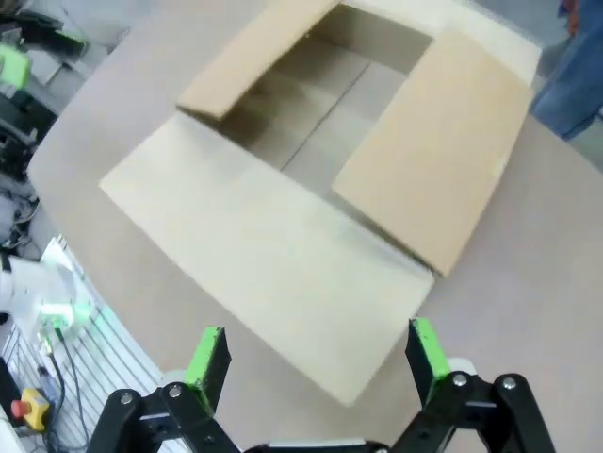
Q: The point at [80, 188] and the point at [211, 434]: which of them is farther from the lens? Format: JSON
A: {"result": "point at [80, 188]"}
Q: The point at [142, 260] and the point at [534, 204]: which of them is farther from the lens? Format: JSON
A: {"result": "point at [142, 260]"}
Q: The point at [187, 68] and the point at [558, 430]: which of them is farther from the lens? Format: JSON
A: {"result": "point at [187, 68]"}
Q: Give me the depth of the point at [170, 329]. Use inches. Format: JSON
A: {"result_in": 16.1}
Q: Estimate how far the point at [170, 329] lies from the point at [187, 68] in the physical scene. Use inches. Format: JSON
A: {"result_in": 16.7}
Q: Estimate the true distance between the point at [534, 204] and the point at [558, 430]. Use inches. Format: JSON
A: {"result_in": 11.5}
